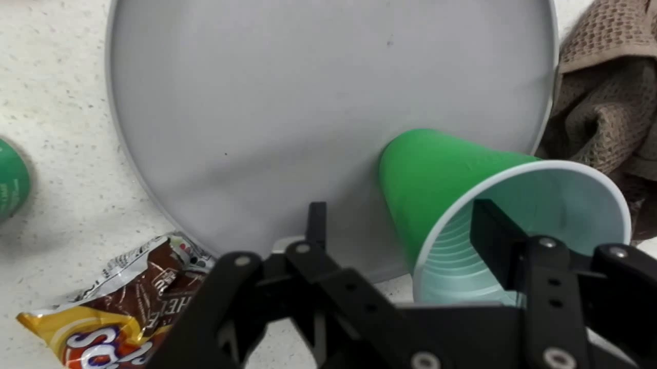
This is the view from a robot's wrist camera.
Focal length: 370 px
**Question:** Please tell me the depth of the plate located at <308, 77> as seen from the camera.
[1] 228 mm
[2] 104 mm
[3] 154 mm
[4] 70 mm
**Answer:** [1]

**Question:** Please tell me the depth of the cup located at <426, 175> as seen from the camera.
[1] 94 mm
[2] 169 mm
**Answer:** [2]

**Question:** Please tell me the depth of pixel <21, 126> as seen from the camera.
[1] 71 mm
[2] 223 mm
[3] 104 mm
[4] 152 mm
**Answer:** [2]

